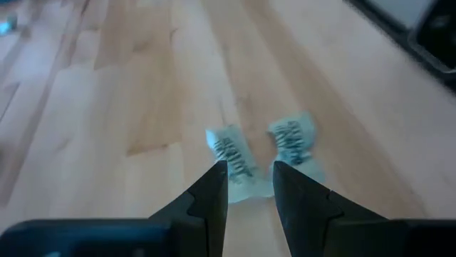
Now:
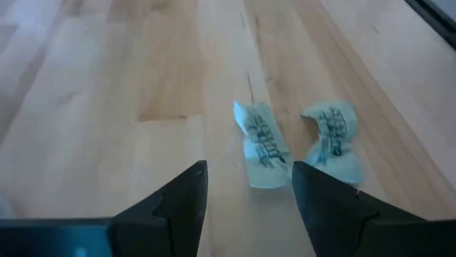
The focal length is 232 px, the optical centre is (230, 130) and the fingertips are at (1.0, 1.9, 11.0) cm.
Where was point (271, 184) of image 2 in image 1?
[237, 198]
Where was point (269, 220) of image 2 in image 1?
[241, 230]
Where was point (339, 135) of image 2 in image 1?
[297, 145]
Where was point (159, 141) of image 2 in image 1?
[145, 172]
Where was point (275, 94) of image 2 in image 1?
[244, 115]
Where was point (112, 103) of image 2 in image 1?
[103, 142]
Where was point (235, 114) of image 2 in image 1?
[207, 138]
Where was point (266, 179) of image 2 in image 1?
[233, 194]
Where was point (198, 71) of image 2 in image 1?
[176, 102]
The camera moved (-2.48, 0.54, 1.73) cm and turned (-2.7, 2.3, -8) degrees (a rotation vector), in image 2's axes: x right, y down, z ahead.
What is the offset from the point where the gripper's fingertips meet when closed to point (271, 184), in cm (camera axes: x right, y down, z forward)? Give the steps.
In image 1: (237, 198)
Lens distortion: small
With the camera's turn undone = (237, 198) rotated by (2.7, -2.3, 8) degrees = (219, 186)
Parallax in x = 219 − 271 = -52 px
Pixels from centre = 219 − 230 = -11 px
Depth = (focal length × move right − pixels from centre × move ahead) / parallax = (232 × (-2.48) − (-11) × 1.73) / (-52) = (-575.36 − (-19.03)) / (-52) = -556.33 / (-52) = 10.7 cm
Right of the camera = (x − centre x) × depth / focal length = (271 − 230) × 10.7 / 232 = 1.9 cm
Down from the camera = (y − centre y) × depth / focal length = (184 − 130) × 10.7 / 232 = 2.5 cm
From the fingertips = (right, down, depth) − fingertips = (1.9, 2.5, 10.7) − (1.0, 1.9, 11.0) = (0.9, 0.6, -0.3) cm
Between the fingers? yes
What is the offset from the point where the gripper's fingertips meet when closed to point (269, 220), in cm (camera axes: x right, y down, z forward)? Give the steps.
In image 1: (241, 230)
Lens distortion: small
With the camera's turn undone = (241, 230) rotated by (2.7, -2.3, 8) degrees = (219, 217)
Parallax in x = 219 − 269 = -50 px
Pixels from centre = 219 − 230 = -11 px
Depth = (focal length × move right − pixels from centre × move ahead) / parallax = (232 × (-2.48) − (-11) × 1.73) / (-50) = (-575.36 − (-19.03)) / (-50) = -556.33 / (-50) = 11.1 cm
Right of the camera = (x − centre x) × depth / focal length = (269 − 230) × 11.1 / 232 = 1.9 cm
Down from the camera = (y − centre y) × depth / focal length = (220 − 130) × 11.1 / 232 = 4.3 cm
From the fingertips = (right, down, depth) − fingertips = (1.9, 4.3, 11.1) − (1.0, 1.9, 11.0) = (0.9, 2.4, 0.1) cm
Between the fingers? no
